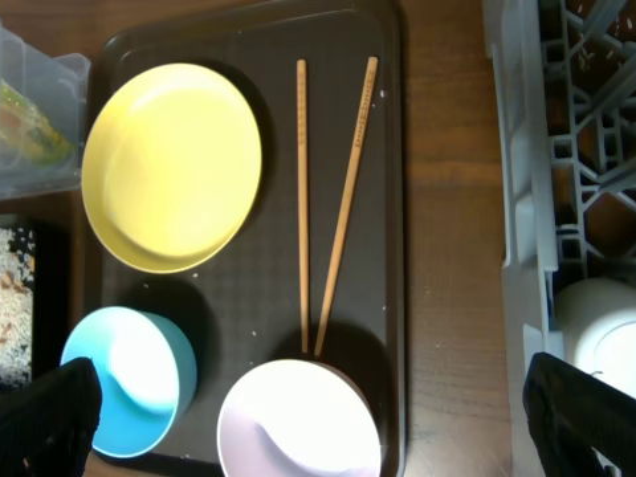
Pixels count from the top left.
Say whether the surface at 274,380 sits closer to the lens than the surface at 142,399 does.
yes

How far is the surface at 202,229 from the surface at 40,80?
around 20.4 centimetres

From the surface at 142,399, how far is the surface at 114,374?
around 3.5 centimetres

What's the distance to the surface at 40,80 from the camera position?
around 38.0 centimetres

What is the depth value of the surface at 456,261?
around 31.9 centimetres

